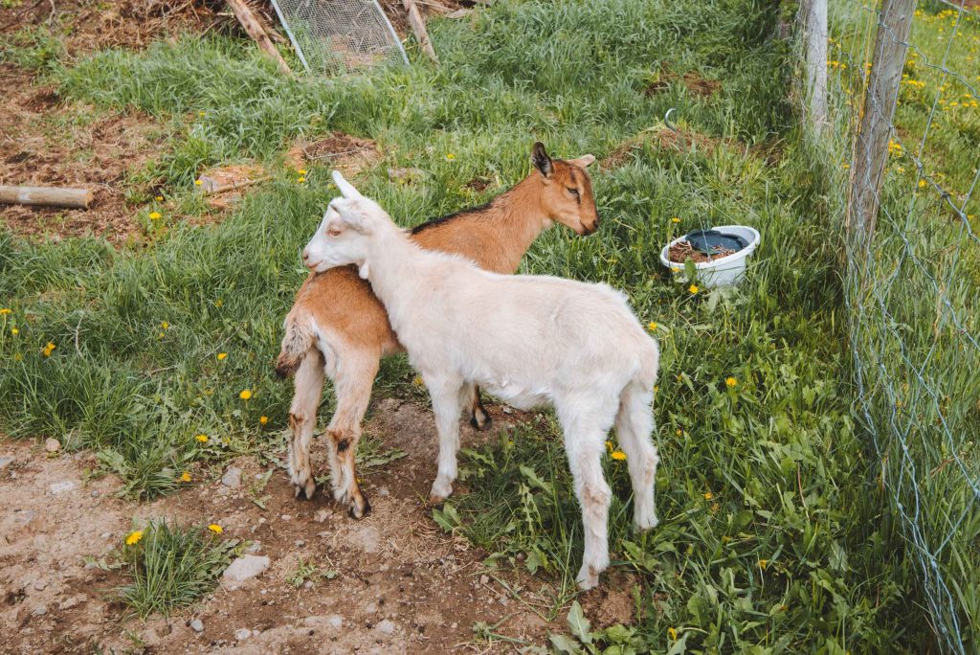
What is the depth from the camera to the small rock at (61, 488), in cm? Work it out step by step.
Opposite edges: (49, 490), (76, 484)
True span across the line of sight ≈ 12.6 cm
Span in the image = √((76 - 49)² + (490 - 484)²) = 28 px
Focal length ≈ 790 px
Distance from the camera = focal length × true span / span in the image = 790 × 12.6 / 28 = 355.5 cm
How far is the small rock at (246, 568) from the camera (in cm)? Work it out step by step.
Opposite edges: (222, 577), (269, 558)
True span across the line of sight ≈ 20.7 cm
Span in the image = √((269 - 222)² + (577 - 558)²) = 51 px
Distance from the camera = focal length × true span / span in the image = 790 × 20.7 / 51 = 320.6 cm
